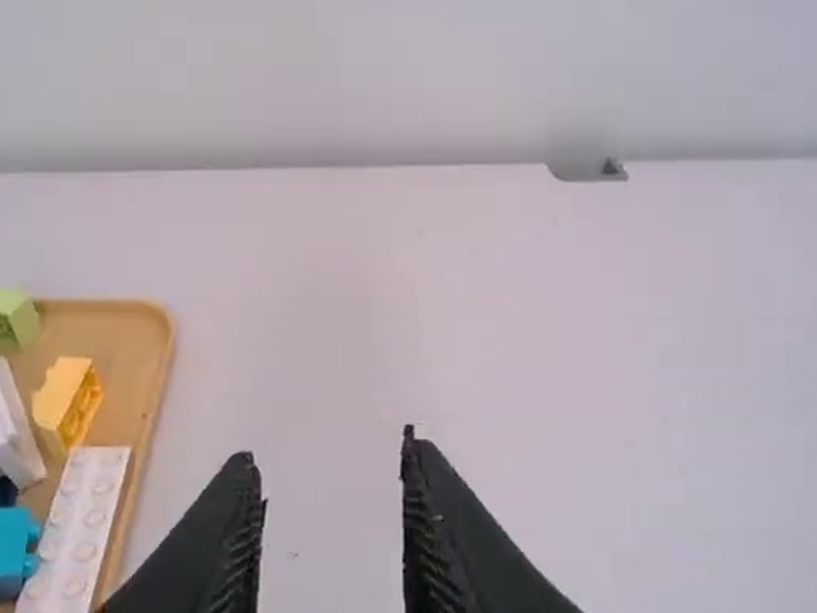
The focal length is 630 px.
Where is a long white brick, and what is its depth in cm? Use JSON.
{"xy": [79, 534], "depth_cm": 29.0}
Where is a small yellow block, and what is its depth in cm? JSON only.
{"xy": [68, 404], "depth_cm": 32.3}
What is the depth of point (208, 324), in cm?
41.4
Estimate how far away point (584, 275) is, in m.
0.452
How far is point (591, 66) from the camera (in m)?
0.542
